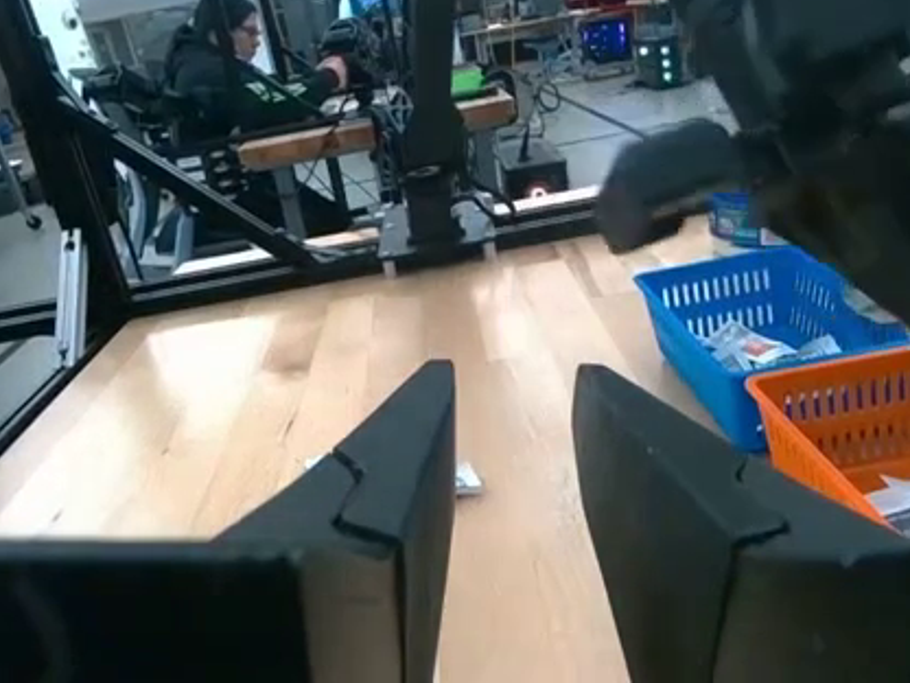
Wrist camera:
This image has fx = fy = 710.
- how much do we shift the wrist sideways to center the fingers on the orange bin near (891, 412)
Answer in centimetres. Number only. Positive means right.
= 21.6
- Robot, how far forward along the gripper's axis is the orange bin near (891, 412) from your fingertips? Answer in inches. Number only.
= 8.7
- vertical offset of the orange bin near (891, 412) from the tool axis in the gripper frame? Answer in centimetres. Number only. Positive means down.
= 13.0
